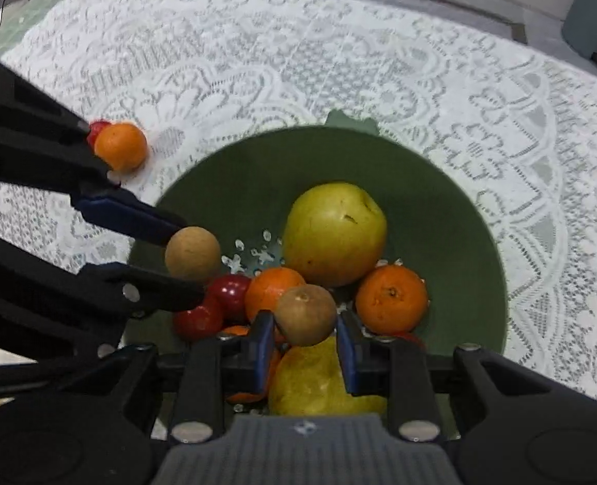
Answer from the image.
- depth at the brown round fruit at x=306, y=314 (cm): 14
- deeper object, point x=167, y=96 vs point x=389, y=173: point x=167, y=96
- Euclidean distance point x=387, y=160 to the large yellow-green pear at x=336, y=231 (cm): 5
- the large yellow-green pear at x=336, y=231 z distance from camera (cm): 22
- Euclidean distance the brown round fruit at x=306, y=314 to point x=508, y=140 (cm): 29
